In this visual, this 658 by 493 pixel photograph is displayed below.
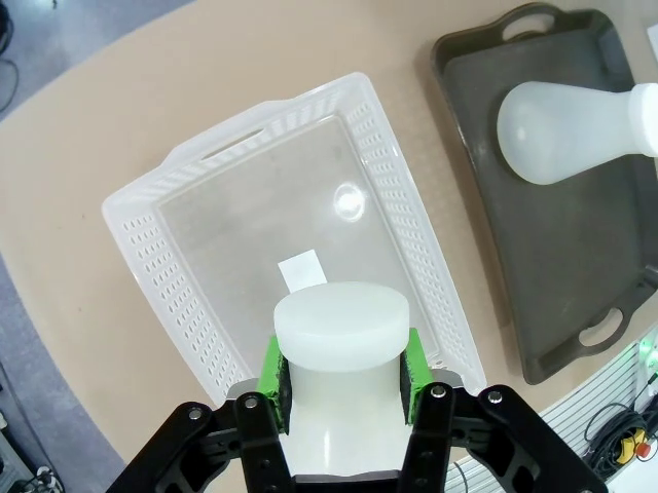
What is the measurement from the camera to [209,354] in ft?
0.971

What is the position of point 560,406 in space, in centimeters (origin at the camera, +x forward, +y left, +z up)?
(60.6, -46.8, -31.2)

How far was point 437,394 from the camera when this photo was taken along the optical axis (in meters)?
0.105

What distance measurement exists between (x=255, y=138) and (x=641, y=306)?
564mm

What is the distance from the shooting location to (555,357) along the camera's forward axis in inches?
14.99

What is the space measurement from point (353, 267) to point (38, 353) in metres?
1.550

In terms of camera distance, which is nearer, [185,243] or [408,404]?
[408,404]

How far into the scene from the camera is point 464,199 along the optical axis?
0.341m

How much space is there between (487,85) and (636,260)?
0.330 m

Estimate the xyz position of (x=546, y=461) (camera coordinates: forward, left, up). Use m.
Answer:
(0.072, -0.055, -0.053)

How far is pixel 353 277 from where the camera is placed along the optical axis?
0.340 metres

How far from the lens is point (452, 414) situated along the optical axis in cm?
9.7

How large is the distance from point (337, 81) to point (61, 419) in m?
1.803

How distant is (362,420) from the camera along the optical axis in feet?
0.428

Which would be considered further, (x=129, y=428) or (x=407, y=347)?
(x=129, y=428)

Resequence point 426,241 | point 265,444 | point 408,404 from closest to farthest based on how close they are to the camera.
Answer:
point 265,444
point 408,404
point 426,241

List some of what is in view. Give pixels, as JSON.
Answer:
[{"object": "basket", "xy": [196, 165]}]

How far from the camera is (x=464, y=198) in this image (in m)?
0.341
